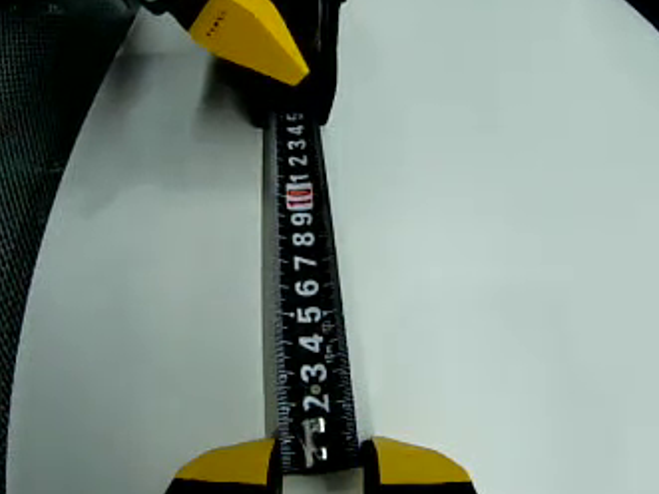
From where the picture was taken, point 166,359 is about 0.140 m away.
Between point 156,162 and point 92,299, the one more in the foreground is point 92,299.
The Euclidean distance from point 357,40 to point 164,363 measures 0.214 m.
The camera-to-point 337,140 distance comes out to 0.197 m.
